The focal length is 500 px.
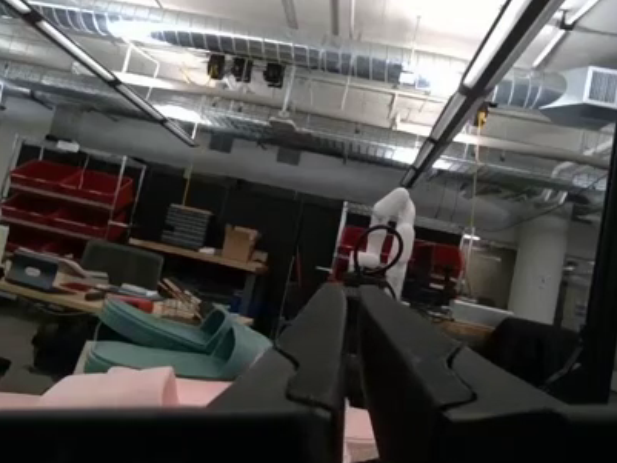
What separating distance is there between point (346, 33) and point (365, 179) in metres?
1.77

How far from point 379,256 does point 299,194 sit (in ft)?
8.62

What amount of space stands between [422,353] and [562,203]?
5829mm

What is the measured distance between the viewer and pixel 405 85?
3957 mm

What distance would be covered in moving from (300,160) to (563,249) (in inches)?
113.09

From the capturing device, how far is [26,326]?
3.38 meters

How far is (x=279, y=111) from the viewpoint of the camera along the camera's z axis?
16.309 feet

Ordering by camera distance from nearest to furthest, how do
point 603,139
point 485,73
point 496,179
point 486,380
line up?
1. point 486,380
2. point 485,73
3. point 603,139
4. point 496,179

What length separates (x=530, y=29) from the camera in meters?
2.16

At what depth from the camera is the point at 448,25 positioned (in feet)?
11.66

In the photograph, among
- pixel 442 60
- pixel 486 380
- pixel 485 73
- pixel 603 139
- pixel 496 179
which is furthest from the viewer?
pixel 496 179

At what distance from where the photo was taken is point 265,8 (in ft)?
12.45

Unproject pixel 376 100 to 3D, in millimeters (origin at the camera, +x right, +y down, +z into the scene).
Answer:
(650, -1256, 4773)

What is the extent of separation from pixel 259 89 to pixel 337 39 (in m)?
1.26

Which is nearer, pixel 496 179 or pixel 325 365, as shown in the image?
pixel 325 365

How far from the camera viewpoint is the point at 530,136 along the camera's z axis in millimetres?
4660

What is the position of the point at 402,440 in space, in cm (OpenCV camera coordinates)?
(1.5, 3.3, 7.8)

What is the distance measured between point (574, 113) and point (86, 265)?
3.46 meters

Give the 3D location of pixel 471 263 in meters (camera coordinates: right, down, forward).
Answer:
(1.678, 0.331, 5.131)

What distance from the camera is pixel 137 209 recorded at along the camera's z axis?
5.09 metres

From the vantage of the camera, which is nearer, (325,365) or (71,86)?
(325,365)

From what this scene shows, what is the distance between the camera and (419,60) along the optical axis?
373.6cm
